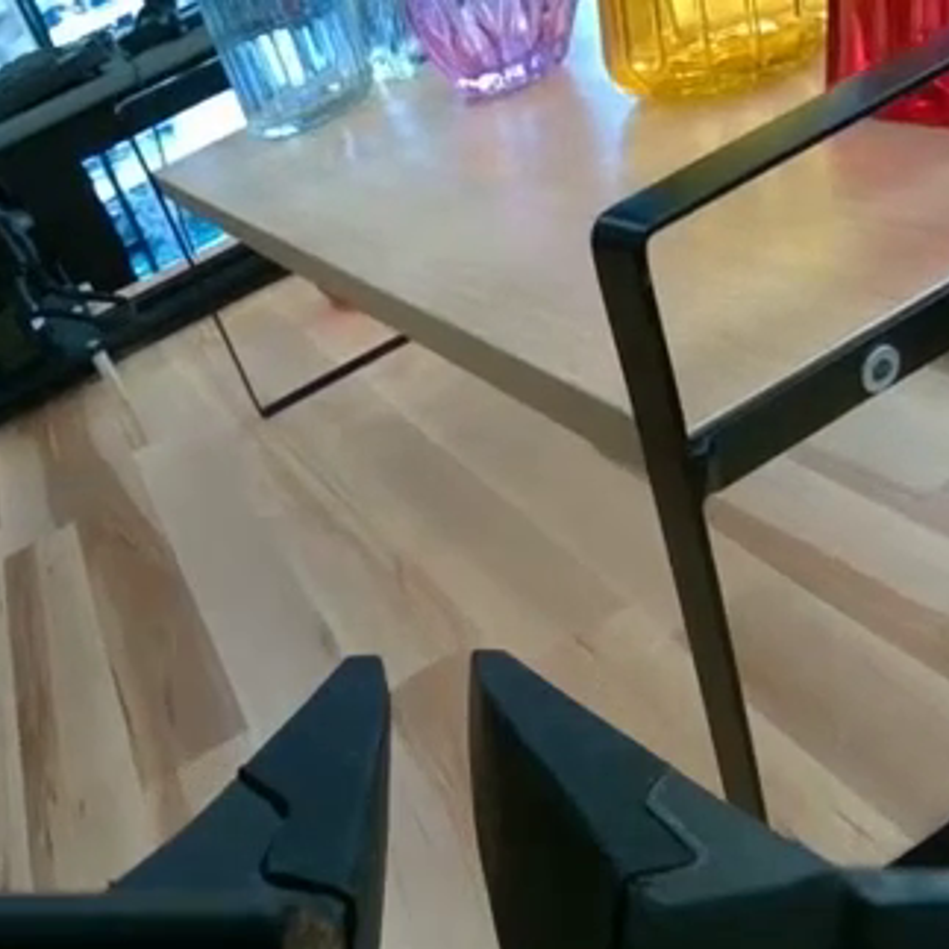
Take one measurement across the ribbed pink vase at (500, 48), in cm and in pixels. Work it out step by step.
Physical span: about 5.1 cm
Edge pixels: (424, 48), (568, 48)
Span in the image = 568 - 424 = 144 px
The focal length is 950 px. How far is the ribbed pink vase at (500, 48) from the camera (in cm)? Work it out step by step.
Depth = focal length * physical span / span in the image = 950 * 5.1 / 144 = 33.6 cm
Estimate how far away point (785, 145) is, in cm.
12.3
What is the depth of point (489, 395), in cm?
47.9
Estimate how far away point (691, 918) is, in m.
0.054
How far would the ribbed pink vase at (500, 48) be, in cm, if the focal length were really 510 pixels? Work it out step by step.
Depth = focal length * physical span / span in the image = 510 * 5.1 / 144 = 18.1 cm
